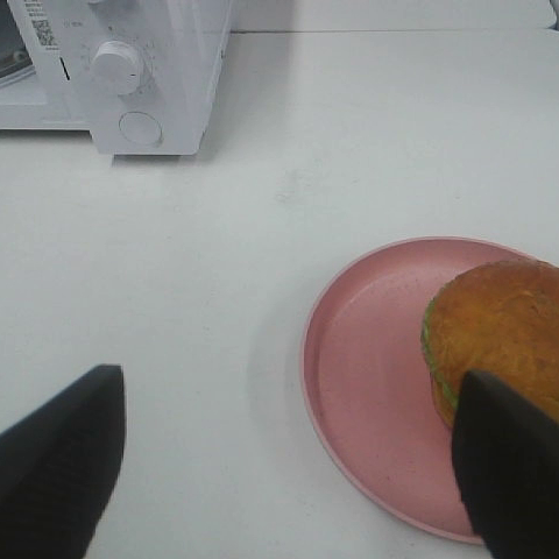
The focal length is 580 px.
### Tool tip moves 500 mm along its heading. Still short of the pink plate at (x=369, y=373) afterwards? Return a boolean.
false

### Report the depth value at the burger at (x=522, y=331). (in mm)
285 mm

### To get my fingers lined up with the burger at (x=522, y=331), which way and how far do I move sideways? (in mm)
114 mm to the right

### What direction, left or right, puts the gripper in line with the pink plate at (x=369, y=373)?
right

